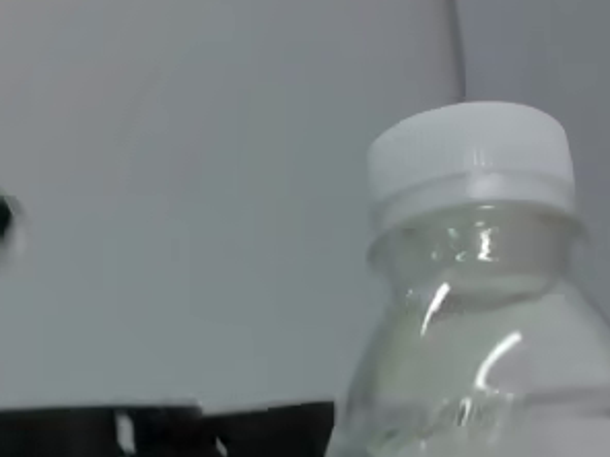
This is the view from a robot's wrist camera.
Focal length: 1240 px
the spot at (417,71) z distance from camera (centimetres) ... 85.0
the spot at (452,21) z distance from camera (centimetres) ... 85.1
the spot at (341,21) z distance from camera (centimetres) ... 82.8
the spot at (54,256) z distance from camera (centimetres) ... 78.3
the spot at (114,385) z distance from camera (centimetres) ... 80.9
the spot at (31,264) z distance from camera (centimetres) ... 78.0
